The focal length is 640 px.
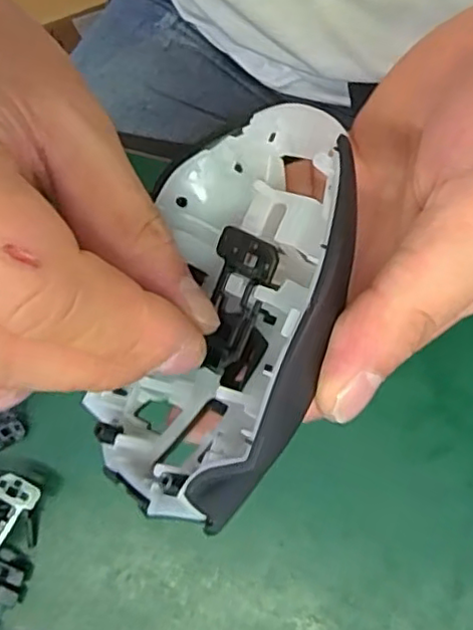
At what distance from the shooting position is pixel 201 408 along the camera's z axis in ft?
0.66

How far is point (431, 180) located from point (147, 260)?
78 millimetres

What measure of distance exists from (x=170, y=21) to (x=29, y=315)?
368 mm

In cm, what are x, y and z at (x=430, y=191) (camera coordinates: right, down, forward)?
(5.0, -3.2, 16.0)

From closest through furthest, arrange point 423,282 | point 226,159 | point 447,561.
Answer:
1. point 423,282
2. point 226,159
3. point 447,561

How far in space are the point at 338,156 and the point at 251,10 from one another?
0.20 metres

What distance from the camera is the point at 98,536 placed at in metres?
0.33

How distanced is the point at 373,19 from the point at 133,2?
0.713 feet

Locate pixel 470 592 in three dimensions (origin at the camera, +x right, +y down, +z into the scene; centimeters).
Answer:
(10.8, 12.7, 30.1)

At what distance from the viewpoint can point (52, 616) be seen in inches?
12.75

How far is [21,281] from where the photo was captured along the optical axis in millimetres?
134

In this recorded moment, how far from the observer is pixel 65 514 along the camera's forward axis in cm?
33.2

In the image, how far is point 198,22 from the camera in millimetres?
426

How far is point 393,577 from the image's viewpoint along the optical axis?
0.31m

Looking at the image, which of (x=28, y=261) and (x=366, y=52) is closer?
(x=28, y=261)

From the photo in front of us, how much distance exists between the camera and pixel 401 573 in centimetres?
30.8

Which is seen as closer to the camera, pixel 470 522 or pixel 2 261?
pixel 2 261

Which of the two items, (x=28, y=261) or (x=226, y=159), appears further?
(x=226, y=159)

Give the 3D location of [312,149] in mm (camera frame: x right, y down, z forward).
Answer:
(22, -48, 181)

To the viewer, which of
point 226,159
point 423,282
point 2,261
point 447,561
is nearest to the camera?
point 2,261

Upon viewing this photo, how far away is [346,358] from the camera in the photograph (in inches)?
6.21

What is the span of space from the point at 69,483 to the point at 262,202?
0.680ft

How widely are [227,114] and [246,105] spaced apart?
0.02 metres
